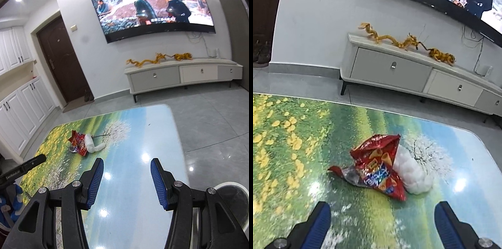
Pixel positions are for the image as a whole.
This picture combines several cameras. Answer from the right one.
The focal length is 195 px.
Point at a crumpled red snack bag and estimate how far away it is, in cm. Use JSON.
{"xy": [378, 166], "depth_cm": 23.5}
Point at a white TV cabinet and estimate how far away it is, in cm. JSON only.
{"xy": [417, 76], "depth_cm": 136.5}
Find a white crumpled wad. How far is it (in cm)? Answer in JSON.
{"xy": [413, 172], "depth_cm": 24.0}
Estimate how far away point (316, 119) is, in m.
0.31
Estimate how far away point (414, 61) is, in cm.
126.8
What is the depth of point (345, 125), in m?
0.32
